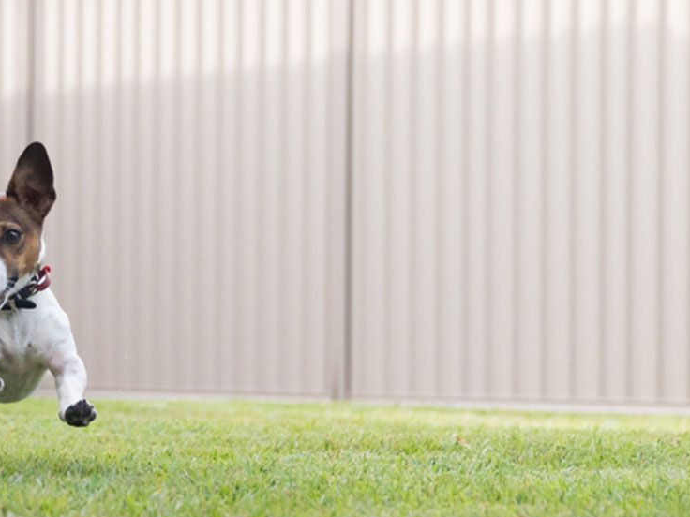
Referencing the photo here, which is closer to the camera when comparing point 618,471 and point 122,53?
point 618,471

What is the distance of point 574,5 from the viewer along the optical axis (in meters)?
9.67

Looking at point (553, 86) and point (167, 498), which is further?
point (553, 86)

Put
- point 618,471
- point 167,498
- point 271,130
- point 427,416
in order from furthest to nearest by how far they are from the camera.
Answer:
1. point 271,130
2. point 427,416
3. point 618,471
4. point 167,498

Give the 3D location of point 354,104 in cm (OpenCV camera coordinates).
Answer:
(5, -80, 1036)

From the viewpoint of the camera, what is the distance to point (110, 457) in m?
5.24

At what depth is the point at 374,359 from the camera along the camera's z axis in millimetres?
10383

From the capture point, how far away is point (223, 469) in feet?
15.9

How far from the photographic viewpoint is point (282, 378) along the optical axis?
1070 cm

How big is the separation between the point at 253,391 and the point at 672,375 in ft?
7.96

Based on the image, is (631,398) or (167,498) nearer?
(167,498)

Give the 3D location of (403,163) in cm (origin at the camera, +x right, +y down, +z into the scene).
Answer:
(30, -48, 1020)

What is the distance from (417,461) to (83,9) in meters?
6.57

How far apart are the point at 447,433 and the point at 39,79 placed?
5486 mm

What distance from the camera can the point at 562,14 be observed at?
9701 mm

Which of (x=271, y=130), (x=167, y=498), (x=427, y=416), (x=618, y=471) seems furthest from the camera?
(x=271, y=130)

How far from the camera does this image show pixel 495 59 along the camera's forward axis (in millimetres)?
9892

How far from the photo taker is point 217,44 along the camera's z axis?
10793mm

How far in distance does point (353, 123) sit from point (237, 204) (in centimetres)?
85

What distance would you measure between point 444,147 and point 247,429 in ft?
11.8

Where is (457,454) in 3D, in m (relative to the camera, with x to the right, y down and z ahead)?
(0.30, 0.53, 5.44)

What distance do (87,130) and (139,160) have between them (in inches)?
15.3

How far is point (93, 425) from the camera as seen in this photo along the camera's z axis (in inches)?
275
